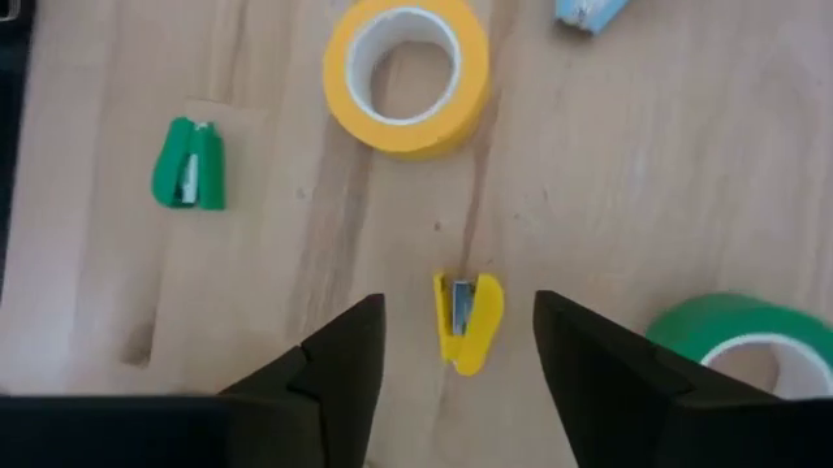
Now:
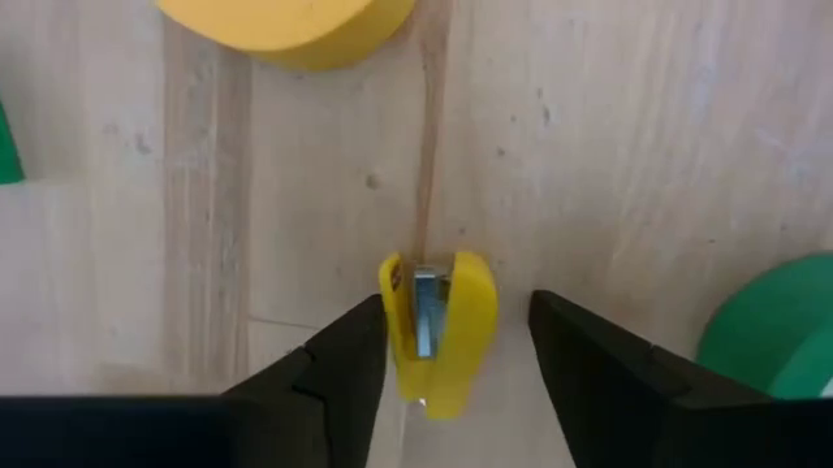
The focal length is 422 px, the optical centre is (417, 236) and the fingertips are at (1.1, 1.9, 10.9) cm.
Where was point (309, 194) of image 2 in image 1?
[397, 230]
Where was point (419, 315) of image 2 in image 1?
[456, 307]
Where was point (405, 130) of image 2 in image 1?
[460, 198]
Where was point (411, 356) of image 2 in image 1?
[449, 333]
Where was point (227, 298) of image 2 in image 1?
[335, 294]
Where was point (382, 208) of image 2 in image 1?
[441, 243]
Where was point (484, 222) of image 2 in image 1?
[504, 258]
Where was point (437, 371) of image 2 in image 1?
[465, 343]
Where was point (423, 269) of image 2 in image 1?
[462, 280]
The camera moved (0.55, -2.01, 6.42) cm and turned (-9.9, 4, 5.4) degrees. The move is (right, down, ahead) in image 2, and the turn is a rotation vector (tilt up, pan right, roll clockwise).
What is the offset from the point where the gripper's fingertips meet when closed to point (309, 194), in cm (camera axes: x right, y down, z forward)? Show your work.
Match in image 1: (397, 230)
Lens distortion: small
Without the rotation = (397, 230) rotated by (9.9, -4, -5.4) degrees = (363, 159)
Shift in x = 363 - 309 = 54 px
Pixels from centre = 363 - 417 = -54 px
Depth = (focal length × move right - pixels from centre × move ahead) / shift = (422 × 0.55 - (-54) × 6.42) / 54 = (232.1 - (-346.68)) / 54 = 578.78 / 54 = 10.7 cm
Right of the camera = (x - centre x) × depth / focal length = (309 - 417) × 10.7 / 422 = -2.7 cm
Down from the camera = (y - centre y) × depth / focal length = (194 - 236) × 10.7 / 422 = -1.1 cm
Offset = (right, down, depth) - fingertips = (-2.7, -1.1, 10.7) - (1.1, 1.9, 10.9) = (-3.8, -3.0, -0.2) cm
Between the fingers? no
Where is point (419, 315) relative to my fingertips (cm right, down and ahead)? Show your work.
Match in image 1: (456, 307)
Lens distortion: small
Without the rotation = (456, 307) rotated by (9.9, -4, -5.4) degrees = (429, 231)
Shift in y = 231 - 315 = -84 px
Pixels from centre = 231 - 236 = -5 px
Depth = (focal length × move down - pixels from centre × move ahead) / shift = (422 × (-2.01) - (-5) × 6.42) / (-84) = (-848.22 - (-32.1)) / (-84) = -816.12 / (-84) = 9.7 cm
Right of the camera = (x - centre x) × depth / focal length = (419 - 417) × 9.7 / 422 = 0.0 cm
Down from the camera = (y - centre y) × depth / focal length = (315 - 236) × 9.7 / 422 = 1.8 cm
Offset = (right, down, depth) - fingertips = (0.0, 1.8, 9.7) - (1.1, 1.9, 10.9) = (-1.1, -0.1, -1.2) cm
Between the fingers? yes
